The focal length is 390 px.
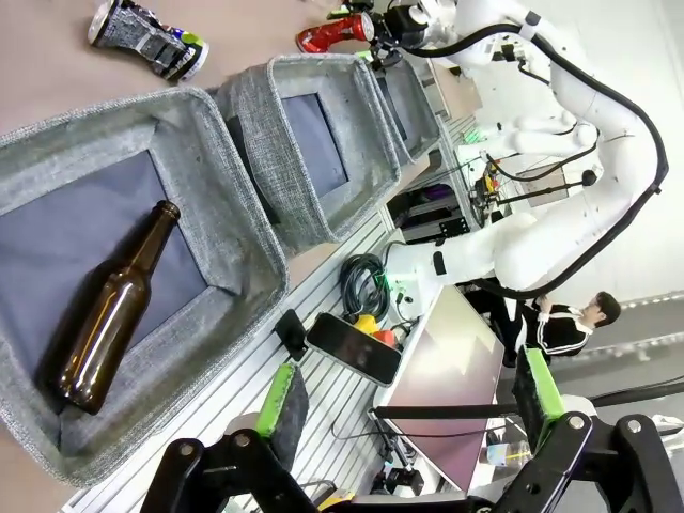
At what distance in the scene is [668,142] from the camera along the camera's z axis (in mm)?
2174

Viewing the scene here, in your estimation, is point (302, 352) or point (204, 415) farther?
point (302, 352)

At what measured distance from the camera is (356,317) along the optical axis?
823 mm

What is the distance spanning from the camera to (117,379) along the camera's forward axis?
28.3 centimetres

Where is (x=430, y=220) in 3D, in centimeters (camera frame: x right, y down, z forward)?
(48.8, -23.2, 211.7)

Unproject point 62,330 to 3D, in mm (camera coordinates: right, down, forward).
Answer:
(-227, 56, 254)

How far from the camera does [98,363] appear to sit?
24.0cm

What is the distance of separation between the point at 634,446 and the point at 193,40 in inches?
18.55

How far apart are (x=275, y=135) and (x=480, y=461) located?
1.14m

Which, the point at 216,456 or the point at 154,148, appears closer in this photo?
the point at 216,456

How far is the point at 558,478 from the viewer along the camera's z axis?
0.229ft

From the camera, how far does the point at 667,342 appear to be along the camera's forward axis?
2329 mm

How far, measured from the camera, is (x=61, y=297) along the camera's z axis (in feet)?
0.84

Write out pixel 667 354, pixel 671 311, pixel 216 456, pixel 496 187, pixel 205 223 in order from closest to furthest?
pixel 216 456
pixel 205 223
pixel 496 187
pixel 667 354
pixel 671 311

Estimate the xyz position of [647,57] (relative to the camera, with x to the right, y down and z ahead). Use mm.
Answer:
(2349, -1582, 2000)

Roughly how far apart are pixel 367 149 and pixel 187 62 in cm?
36.2

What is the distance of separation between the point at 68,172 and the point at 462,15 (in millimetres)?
728

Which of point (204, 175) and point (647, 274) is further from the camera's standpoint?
point (647, 274)

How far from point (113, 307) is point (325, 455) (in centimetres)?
56.4

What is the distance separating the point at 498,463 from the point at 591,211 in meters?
0.89

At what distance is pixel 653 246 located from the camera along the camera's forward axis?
2590 millimetres

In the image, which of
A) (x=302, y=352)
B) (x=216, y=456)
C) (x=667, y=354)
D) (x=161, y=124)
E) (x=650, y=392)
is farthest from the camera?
(x=667, y=354)

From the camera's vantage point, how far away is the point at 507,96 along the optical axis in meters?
2.80
